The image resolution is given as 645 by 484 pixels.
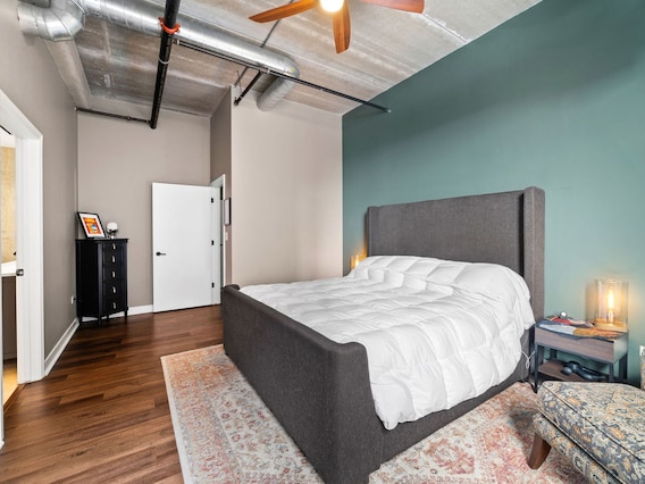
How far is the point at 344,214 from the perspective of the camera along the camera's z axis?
197 inches

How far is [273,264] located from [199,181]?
210cm

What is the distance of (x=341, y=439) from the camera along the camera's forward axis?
4.29 feet

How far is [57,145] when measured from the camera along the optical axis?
326 cm

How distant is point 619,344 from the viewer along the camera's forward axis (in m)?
1.88

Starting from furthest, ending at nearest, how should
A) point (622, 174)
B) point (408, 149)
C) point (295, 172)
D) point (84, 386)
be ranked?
point (295, 172) → point (408, 149) → point (84, 386) → point (622, 174)

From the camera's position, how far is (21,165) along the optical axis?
2.56 m

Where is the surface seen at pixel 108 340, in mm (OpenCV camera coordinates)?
(-2435, 1121, 3506)

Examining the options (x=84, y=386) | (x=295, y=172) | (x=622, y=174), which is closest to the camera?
(x=622, y=174)

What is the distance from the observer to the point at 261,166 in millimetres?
4323

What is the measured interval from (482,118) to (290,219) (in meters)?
2.82

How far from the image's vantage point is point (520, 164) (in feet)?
8.71

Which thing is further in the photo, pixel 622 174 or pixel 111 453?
pixel 622 174

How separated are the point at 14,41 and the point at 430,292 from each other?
3.58m

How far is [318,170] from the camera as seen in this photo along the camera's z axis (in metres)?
4.86

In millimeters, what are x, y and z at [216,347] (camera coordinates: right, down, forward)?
(-1128, 1123, 3233)

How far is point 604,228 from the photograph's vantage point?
2158mm

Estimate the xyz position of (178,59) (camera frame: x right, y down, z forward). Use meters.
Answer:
(-1.64, -2.09, 3.49)

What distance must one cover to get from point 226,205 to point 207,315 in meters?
1.67

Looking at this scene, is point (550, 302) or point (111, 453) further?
point (550, 302)

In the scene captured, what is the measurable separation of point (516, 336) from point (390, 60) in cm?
314

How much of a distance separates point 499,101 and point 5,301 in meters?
5.05

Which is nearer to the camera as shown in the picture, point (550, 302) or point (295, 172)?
point (550, 302)
